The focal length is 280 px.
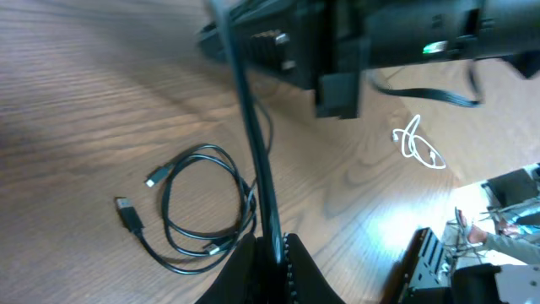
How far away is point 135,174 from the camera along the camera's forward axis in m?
0.31

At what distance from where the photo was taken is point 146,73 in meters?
0.38

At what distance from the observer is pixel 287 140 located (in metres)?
0.48

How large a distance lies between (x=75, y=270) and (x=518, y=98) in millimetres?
943

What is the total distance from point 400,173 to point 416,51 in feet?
1.84

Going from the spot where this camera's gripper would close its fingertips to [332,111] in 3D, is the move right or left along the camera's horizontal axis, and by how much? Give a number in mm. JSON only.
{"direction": "right", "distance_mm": 39}

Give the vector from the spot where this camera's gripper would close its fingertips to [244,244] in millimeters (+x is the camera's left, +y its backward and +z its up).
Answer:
(8, 12, 6)

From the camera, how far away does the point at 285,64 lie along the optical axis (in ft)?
0.61

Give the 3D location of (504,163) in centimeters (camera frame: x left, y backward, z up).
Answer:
(-64.4, -75.2, -3.1)

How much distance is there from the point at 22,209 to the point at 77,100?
129mm

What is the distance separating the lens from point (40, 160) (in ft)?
0.86

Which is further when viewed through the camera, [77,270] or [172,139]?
[172,139]

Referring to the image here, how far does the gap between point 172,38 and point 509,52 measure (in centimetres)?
42.0

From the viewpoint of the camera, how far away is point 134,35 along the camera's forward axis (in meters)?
0.39

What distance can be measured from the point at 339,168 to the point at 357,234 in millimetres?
124

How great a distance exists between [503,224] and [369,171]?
334.4 centimetres

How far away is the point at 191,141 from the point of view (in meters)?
0.37

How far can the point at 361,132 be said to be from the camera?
2.076 feet

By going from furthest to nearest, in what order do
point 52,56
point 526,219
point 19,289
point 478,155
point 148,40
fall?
point 526,219 → point 478,155 → point 148,40 → point 52,56 → point 19,289

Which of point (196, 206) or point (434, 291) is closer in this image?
point (196, 206)

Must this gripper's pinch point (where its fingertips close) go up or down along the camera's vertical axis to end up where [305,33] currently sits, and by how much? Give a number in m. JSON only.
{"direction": "up", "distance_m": 0.098}

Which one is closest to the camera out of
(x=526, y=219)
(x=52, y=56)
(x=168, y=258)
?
(x=168, y=258)

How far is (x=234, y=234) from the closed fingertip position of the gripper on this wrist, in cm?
26.1

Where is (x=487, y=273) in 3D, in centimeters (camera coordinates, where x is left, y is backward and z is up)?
(-27.6, -34.8, -15.5)

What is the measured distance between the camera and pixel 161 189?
0.32 meters

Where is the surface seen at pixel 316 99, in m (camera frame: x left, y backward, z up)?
(-0.028, -0.173, 0.034)

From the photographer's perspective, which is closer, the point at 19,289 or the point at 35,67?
the point at 19,289
